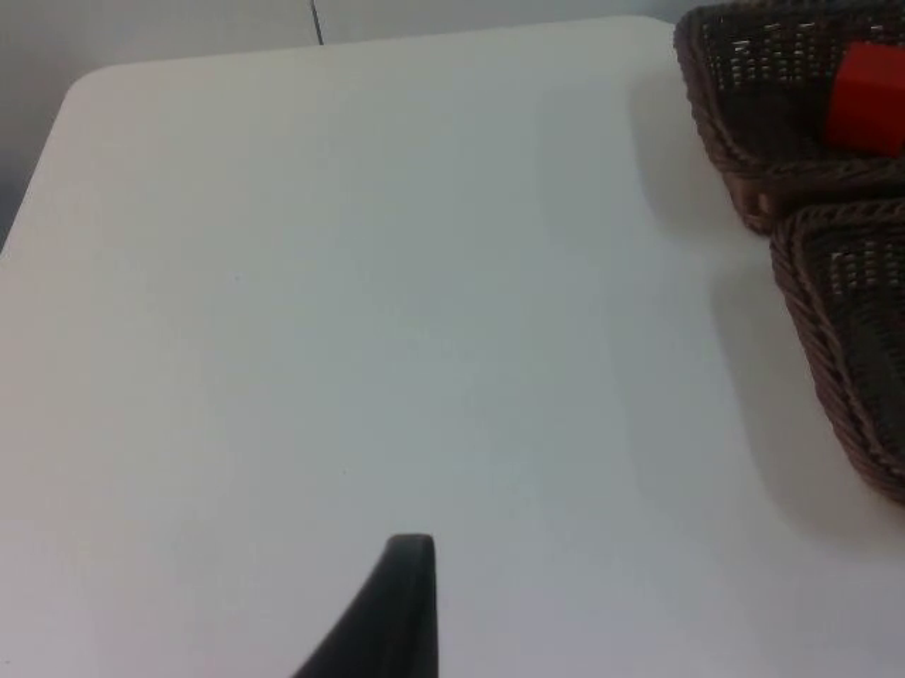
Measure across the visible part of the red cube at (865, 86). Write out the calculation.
Actual size ~ 6.9 cm
Edges: (865, 43), (865, 151)
Size in pixels = 151 - 43 = 108 px
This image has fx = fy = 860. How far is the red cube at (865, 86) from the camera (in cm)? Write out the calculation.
Distance from the camera = focal length * actual size / size in pixels = 860 * 6.9 / 108 = 54.9 cm
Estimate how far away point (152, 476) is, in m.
0.473
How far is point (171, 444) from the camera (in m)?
0.486
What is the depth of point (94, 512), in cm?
46.2
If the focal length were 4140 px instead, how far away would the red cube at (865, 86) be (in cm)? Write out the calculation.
Distance from the camera = focal length * actual size / size in pixels = 4140 * 6.9 / 108 = 264.5 cm
